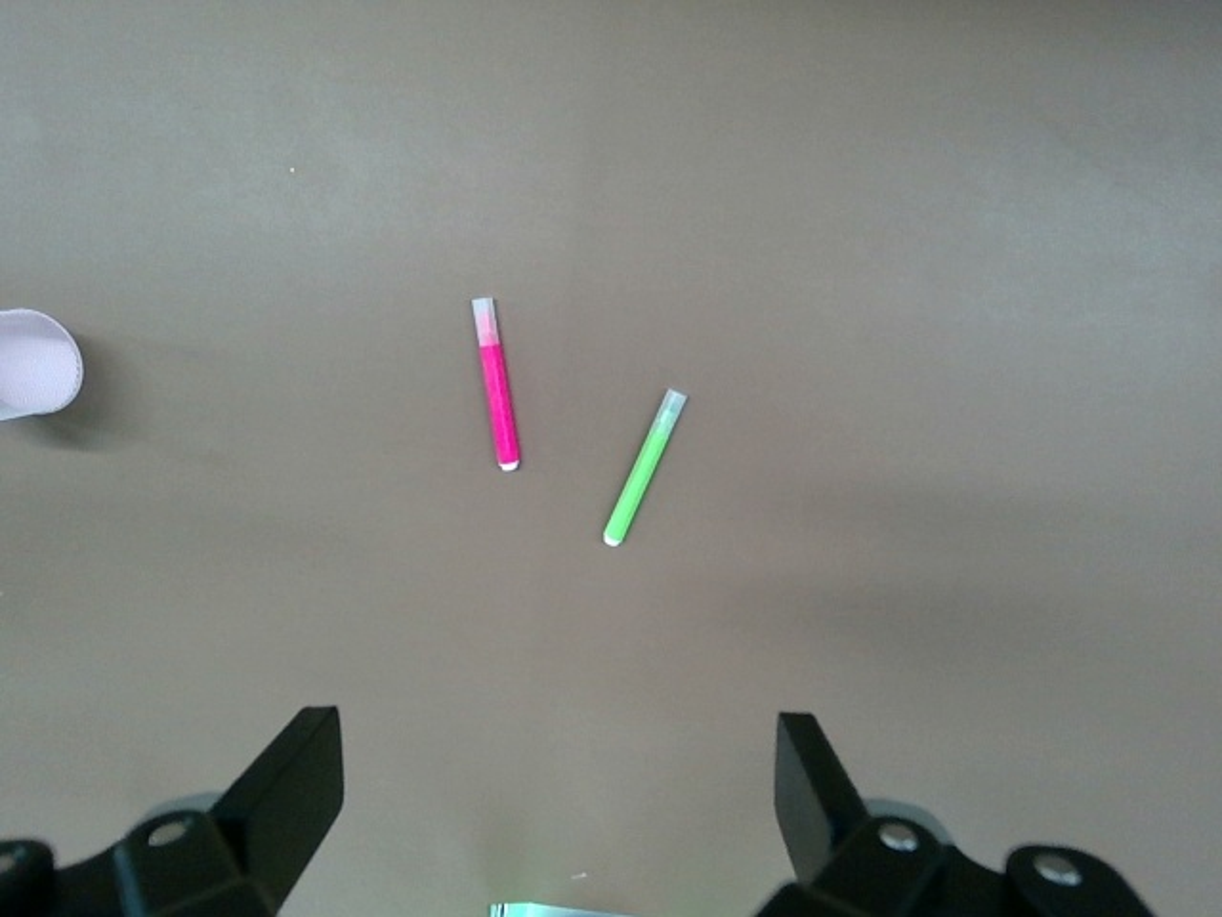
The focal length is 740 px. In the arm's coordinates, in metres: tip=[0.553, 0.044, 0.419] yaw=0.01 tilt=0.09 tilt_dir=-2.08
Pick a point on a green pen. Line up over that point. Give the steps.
Green pen: pixel (659, 434)
Where the gripper would land: (619, 435)
Gap right in the image: about 0.031 m
Gap up in the image: about 0.002 m
Image right, in the arm's axes = (cos(yaw), sin(yaw)) = (cos(0.01), sin(0.01)) = (1.000, 0.010)
Image up, in the arm's axes = (-sin(yaw), cos(yaw)) = (-0.010, 1.000)
Move = gap right * image right + gap up * image up = 0.031 * (1.000, 0.010) + 0.002 * (-0.010, 1.000) = (0.031, 0.002) m
New position = tip + move = (0.553, 0.044) + (0.031, 0.002) = (0.584, 0.046) m
Length of the move = sqrt(0.031^2 + 0.002^2) = 0.031 m
Lined up to begin with (within 0.02 m)? 0.031 >= 0.02, so no
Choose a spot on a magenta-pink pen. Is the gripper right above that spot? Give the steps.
Magenta-pink pen: pixel (485, 306)
Where the gripper would land: (619, 435)
Gap right in the image: about -0.100 m
Gap up in the image: about 0.100 m
Image right, in the arm's axes = (cos(yaw), sin(yaw)) = (cos(0.01), sin(0.01)) = (1.000, 0.010)
Image up, in the arm's axes = (-sin(yaw), cos(yaw)) = (-0.010, 1.000)
Move = gap right * image right + gap up * image up = -0.100 * (1.000, 0.010) + 0.100 * (-0.010, 1.000) = (-0.101, 0.099) m
New position = tip + move = (0.553, 0.044) + (-0.101, 0.099) = (0.452, 0.143) m
Length of the move = sqrt((-0.101)^2 + 0.099^2) = 0.141 m
Lined up (within 0.02 m)? 0.141 >= 0.02, so no
